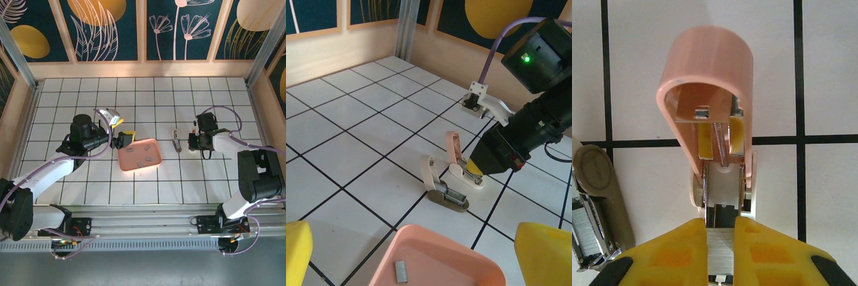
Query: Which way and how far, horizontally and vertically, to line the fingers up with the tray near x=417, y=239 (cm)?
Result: 0.7 right and 16.5 down
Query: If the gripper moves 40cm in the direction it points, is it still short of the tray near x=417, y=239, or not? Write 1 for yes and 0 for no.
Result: 0
